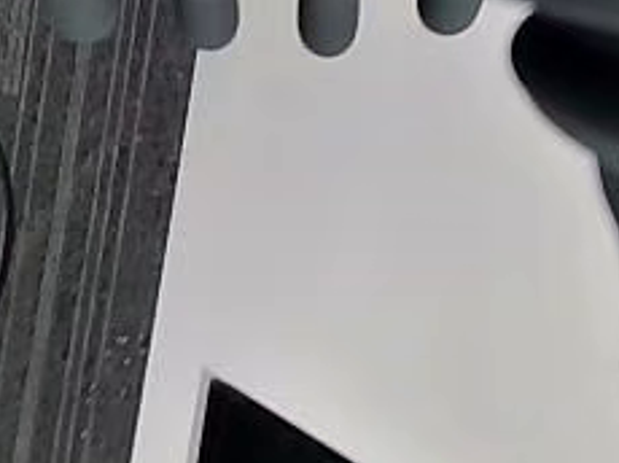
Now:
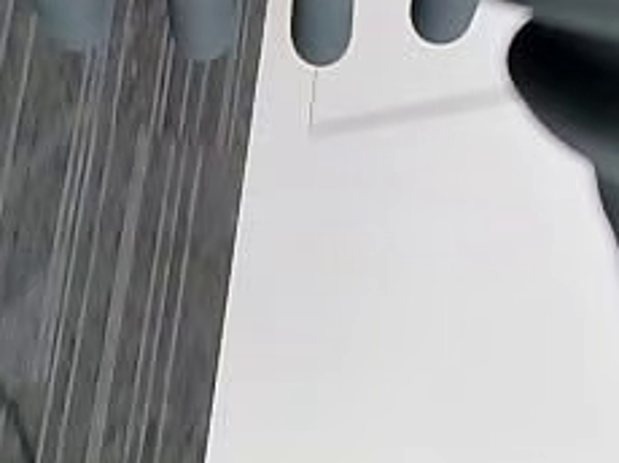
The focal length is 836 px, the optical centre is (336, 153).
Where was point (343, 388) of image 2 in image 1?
[309, 114]
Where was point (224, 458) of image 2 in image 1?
[198, 187]
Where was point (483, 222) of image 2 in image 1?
out of view
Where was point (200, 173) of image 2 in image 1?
out of view
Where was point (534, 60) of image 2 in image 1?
on the gripper
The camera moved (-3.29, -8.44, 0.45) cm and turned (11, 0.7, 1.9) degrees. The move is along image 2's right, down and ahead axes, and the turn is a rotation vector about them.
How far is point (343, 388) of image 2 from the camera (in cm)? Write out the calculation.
Same point in image 1: (309, 114)
Lens distortion: small
Without the rotation = (309, 114) rotated by (-11, -0.7, -1.9) degrees = (300, 276)
Shift in y = 276 − 388 = -112 px
Pixels from centre = 276 − 153 = 123 px
Depth = (focal length × move down − pixels from centre × move ahead) / shift = (836 × (-8.44) − 123 × 0.45) / (-112) = (-7055.84 − 55.35) / (-112) = -7111.19 / (-112) = 63.5 cm
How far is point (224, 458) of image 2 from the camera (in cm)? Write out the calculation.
Same point in image 1: (198, 187)
Lens distortion: small
Without the rotation = (198, 187) rotated by (-11, -0.7, -1.9) degrees = (187, 356)
Shift in y = 356 − 458 = -102 px
Pixels from centre = 356 − 153 = 203 px
Depth = (focal length × move down − pixels from centre × move ahead) / shift = (836 × (-8.44) − 203 × 0.45) / (-102) = (-7055.84 − 91.35) / (-102) = -7147.19 / (-102) = 70.1 cm
